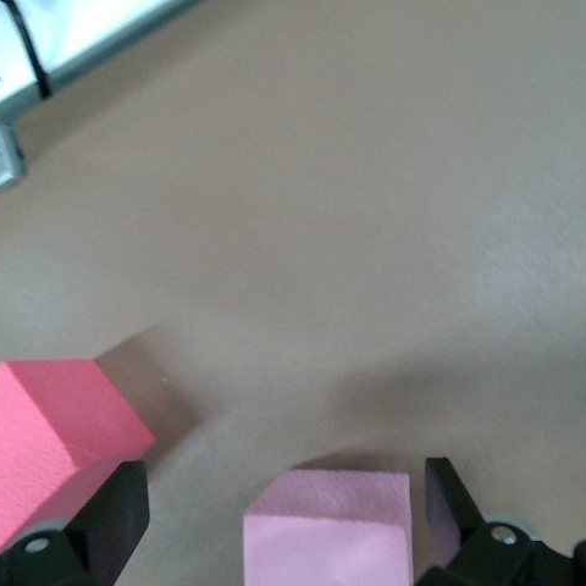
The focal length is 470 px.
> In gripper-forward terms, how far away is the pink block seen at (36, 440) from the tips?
1.3 in
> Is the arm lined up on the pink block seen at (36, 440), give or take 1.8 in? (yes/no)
no
